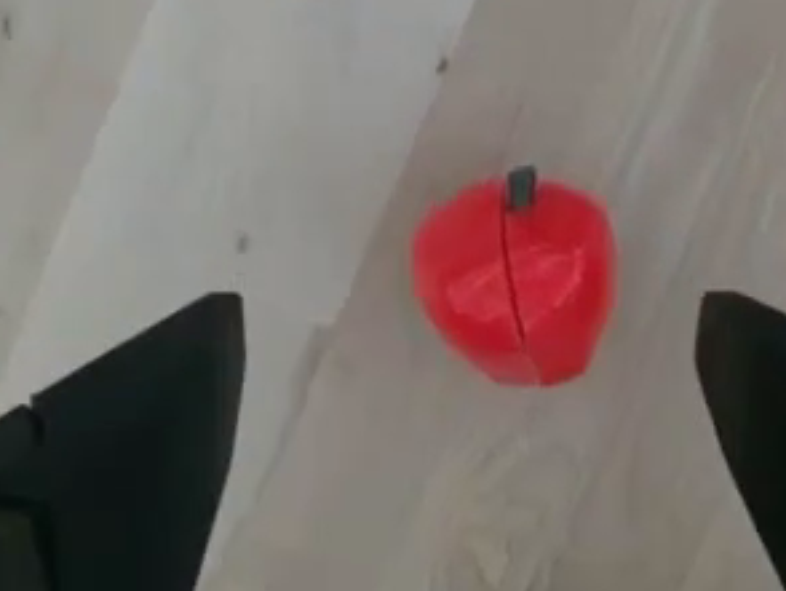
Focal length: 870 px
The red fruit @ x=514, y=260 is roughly 55 millimeters across.
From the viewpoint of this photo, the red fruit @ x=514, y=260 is 232 millimeters away.
